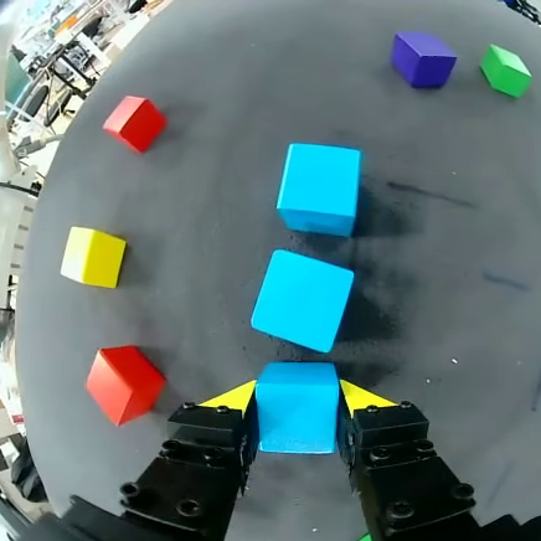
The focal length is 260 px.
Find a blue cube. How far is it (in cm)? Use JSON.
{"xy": [317, 201], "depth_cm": 9.2}
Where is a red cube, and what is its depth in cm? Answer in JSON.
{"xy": [123, 381], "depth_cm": 9.6}
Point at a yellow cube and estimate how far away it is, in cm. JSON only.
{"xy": [93, 253], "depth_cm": 10.8}
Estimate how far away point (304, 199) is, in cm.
9.3
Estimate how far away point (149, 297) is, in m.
0.13
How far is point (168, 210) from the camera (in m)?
0.13
